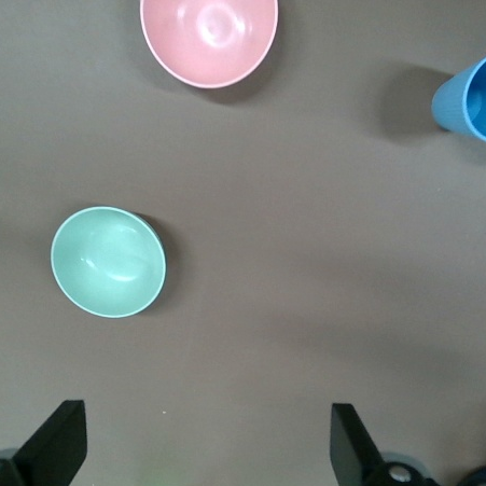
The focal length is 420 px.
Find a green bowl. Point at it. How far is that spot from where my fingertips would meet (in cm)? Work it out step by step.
Where the fingertips would meet: at (212, 412), depth ≈ 16.4 cm
Green bowl: at (106, 252), depth ≈ 53.2 cm
Ahead = object depth - fingertip depth = 53.2 - 16.4 = 36.8 cm
Right of the fingertips ≈ -16.0 cm
Down from the fingertips ≈ -7.0 cm
Distance = √(ahead² + right² + down²) = √(36.8² + (-16.0)² + (-7.0)²) = 40.7 cm
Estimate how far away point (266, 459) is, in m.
0.619
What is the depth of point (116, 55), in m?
0.469
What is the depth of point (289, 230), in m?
0.518
